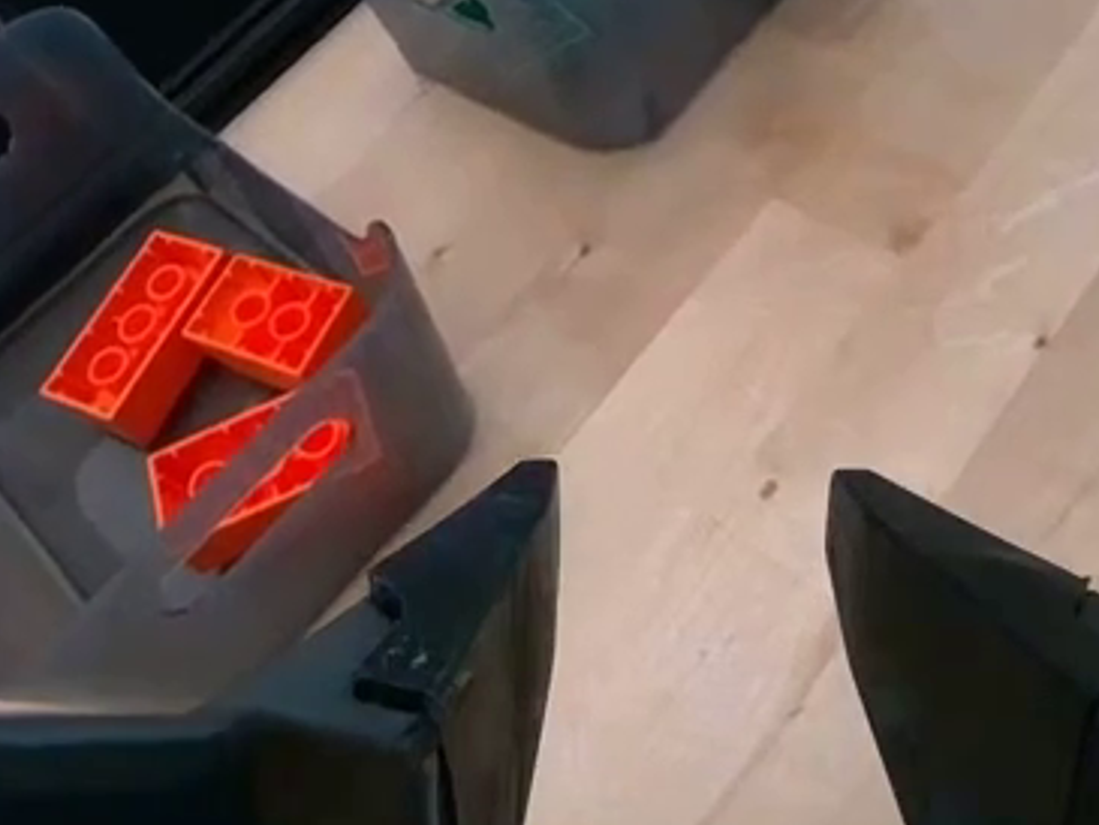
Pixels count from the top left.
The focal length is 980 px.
What's the depth of the orange block at (127, 365) in this frame? (Unit: inches) Leave out the unit.
11.6

What's the end-to-end length of the orange block at (127, 365)? (Unit: inches) Leave out the unit.
2.5

